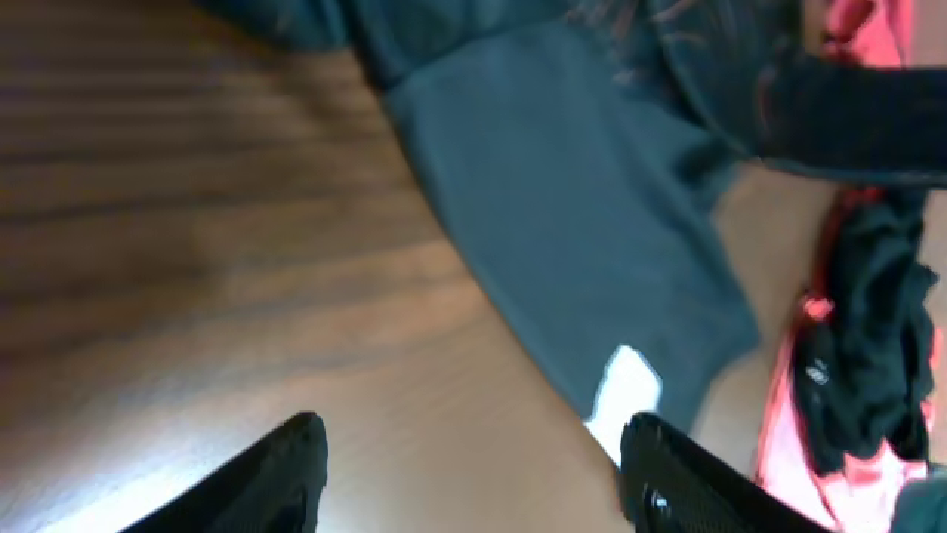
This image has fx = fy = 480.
Right now, the plain black garment seen at 863,379 is 0.43 m from the gripper tips.
